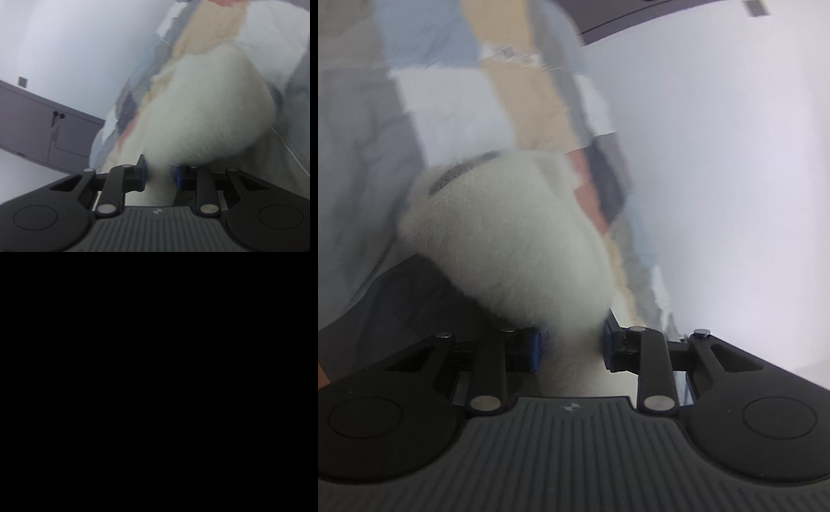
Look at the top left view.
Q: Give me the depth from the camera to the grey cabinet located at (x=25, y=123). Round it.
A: Its depth is about 140 cm.
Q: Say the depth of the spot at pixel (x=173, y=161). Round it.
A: That's 11 cm.
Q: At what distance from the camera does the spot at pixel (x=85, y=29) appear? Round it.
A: It's roughly 101 cm from the lens.
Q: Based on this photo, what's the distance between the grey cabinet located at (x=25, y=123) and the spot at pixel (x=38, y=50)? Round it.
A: It comes to 77 cm.
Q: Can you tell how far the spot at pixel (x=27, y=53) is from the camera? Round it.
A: About 101 cm.
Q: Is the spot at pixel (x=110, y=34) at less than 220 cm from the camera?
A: Yes
